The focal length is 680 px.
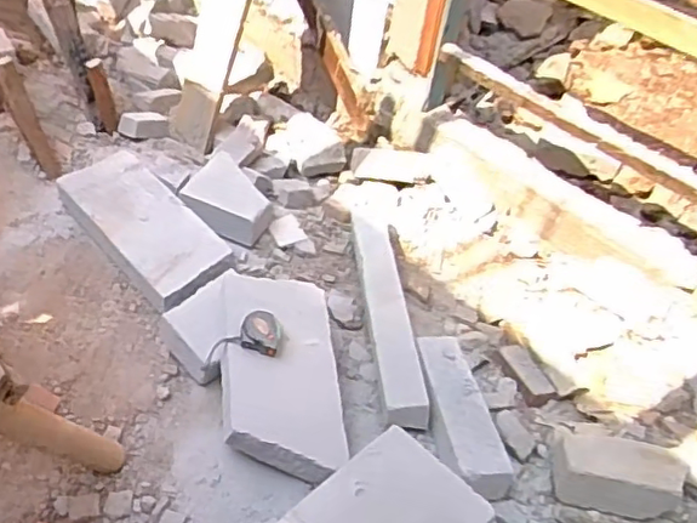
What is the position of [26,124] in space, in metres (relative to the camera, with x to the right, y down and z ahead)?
(-0.819, -0.345, 1.682)

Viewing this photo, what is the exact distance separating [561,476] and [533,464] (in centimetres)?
8.8

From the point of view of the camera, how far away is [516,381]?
4.609 ft

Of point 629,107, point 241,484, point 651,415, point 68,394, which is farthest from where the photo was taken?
point 629,107

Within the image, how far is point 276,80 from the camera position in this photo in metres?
2.343

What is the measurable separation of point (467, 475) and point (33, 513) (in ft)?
2.459

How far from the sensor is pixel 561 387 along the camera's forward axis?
4.536 feet

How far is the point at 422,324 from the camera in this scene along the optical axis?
5.194ft

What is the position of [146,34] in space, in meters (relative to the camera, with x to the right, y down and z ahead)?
(-0.746, -0.814, 2.518)

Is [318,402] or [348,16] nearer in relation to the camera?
[318,402]

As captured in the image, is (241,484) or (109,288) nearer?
(241,484)

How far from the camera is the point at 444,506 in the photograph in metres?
0.976

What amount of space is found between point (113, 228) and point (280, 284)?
1.518 feet

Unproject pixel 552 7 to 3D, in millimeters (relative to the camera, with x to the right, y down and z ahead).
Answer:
(593, -747, 2300)

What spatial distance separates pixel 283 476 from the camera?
117.3 cm

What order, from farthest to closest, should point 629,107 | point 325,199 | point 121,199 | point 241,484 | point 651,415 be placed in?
point 629,107
point 325,199
point 121,199
point 651,415
point 241,484

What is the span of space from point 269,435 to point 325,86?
4.334ft

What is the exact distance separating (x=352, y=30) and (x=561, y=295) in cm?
93.1

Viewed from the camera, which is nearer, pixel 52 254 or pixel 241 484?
pixel 241 484

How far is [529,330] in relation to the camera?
5.212 ft

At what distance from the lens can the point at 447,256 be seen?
69.34 inches

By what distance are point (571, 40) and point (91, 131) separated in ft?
4.970

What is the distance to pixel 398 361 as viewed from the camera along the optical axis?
1.295 meters
